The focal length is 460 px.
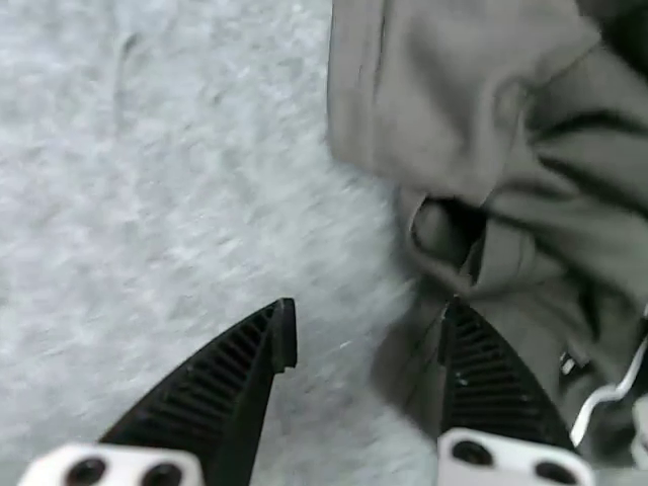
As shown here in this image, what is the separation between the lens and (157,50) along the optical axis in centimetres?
15.7

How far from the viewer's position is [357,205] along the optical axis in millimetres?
182

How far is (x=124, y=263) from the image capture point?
181 millimetres

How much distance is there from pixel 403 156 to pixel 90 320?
139mm

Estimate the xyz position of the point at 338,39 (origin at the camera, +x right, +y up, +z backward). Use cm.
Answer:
(0.9, 6.8, -16.0)

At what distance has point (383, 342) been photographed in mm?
205

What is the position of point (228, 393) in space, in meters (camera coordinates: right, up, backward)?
(-0.017, -0.031, -0.093)

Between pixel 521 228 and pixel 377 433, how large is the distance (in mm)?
121

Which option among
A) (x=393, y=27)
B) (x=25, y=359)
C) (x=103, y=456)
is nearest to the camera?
(x=103, y=456)

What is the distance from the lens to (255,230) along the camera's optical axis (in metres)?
0.18

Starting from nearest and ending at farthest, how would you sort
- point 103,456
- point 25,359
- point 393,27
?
point 103,456 → point 393,27 → point 25,359

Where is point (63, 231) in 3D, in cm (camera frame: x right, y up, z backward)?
(-9.4, 0.2, -17.4)

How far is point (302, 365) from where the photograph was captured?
20.6cm

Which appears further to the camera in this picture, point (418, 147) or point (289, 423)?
point (289, 423)

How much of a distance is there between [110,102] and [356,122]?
8.6cm

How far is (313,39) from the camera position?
0.16 metres

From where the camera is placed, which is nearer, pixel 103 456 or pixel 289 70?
pixel 103 456

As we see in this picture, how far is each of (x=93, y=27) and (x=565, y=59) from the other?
0.523ft

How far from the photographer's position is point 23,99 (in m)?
0.16

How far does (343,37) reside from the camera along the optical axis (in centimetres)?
15.9

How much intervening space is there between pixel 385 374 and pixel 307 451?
0.06 meters

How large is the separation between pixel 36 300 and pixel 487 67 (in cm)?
18.8

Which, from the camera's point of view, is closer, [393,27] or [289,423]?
[393,27]
